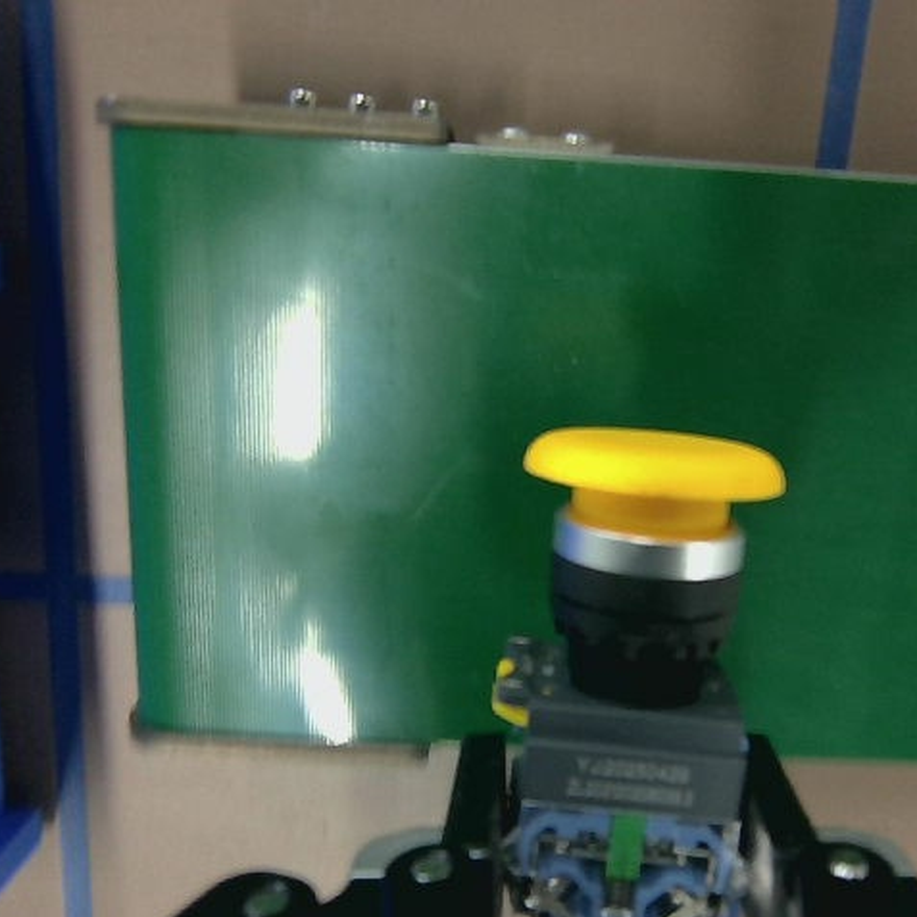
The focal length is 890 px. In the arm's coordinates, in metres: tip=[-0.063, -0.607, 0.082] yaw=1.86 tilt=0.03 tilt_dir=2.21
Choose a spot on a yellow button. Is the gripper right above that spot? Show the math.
Yellow button: pixel (652, 556)
Where the gripper would land: (602, 666)
Gap right in the image ~ 0.003 m
Gap up in the image ~ 0.046 m
Image right, in the arm's axes = (cos(yaw), sin(yaw)) = (cos(1.86), sin(1.86)) = (-0.285, 0.958)
Image up, in the arm's axes = (-sin(yaw), cos(yaw)) = (-0.958, -0.285)
Move = gap right * image right + gap up * image up = 0.003 * (-0.285, 0.958) + 0.046 * (-0.958, -0.285) = (-0.045, -0.010) m
New position = tip + move = (-0.063, -0.607) + (-0.045, -0.010) = (-0.108, -0.617) m
Length of the move = sqrt((-0.045)**2 + (-0.010)**2) = 0.046 m
Lined up (within 0.02 m)? 0.046 >= 0.02, so no
